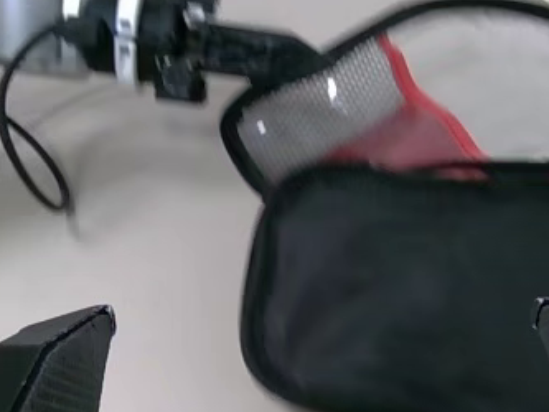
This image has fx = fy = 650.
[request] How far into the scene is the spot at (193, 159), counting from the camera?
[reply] 0.404 m
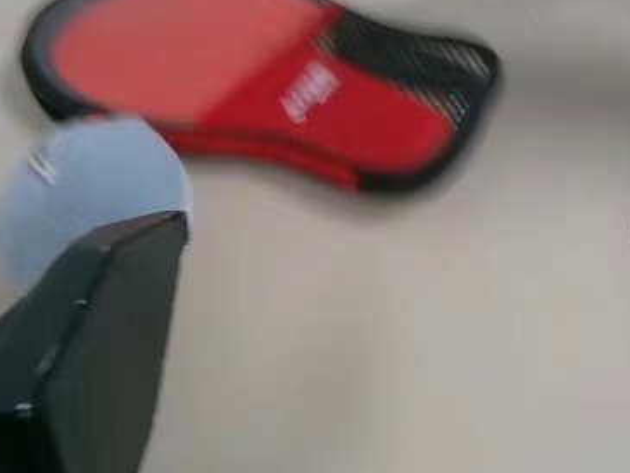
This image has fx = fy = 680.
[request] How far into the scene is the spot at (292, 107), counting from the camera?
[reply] 0.338 m
